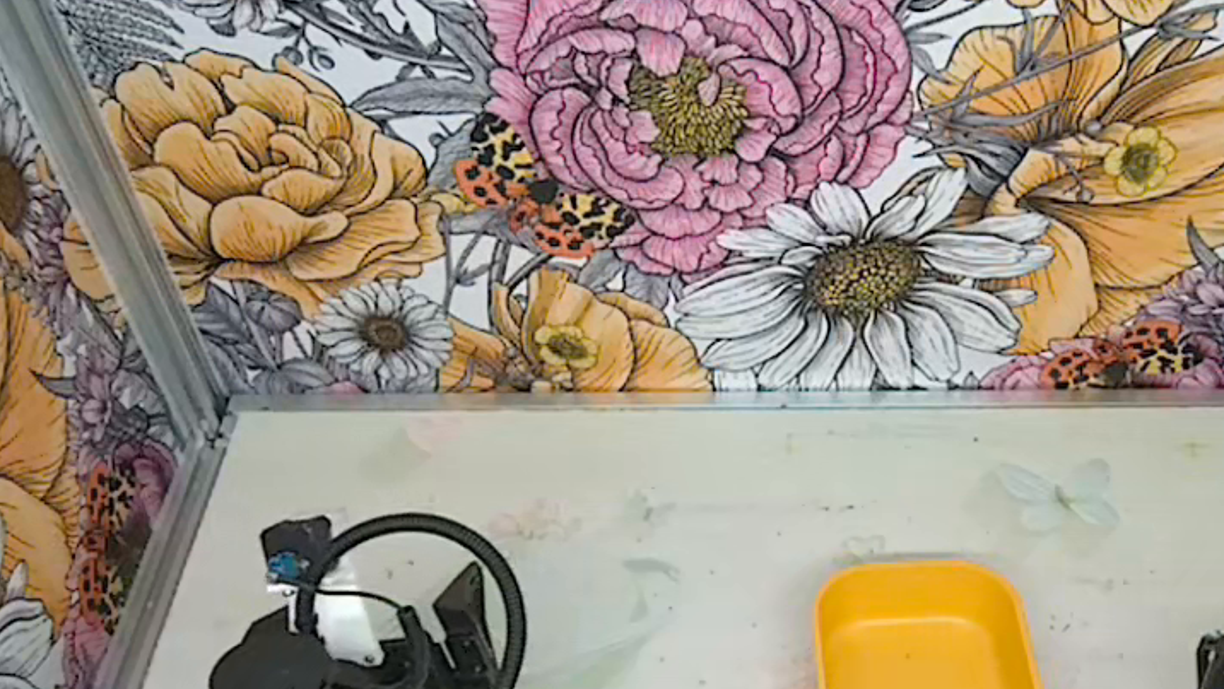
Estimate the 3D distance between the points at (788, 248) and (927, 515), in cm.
26.7
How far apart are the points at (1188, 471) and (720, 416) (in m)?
0.445
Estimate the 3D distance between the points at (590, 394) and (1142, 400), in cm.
54.6
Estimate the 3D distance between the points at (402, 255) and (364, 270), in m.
0.044
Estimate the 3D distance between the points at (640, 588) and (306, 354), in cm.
42.2
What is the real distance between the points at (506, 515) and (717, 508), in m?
0.186
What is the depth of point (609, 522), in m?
1.150
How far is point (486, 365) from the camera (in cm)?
125.1
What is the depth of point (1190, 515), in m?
1.181
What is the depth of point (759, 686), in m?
1.038
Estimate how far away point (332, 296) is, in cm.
119.1
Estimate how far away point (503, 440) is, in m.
1.226
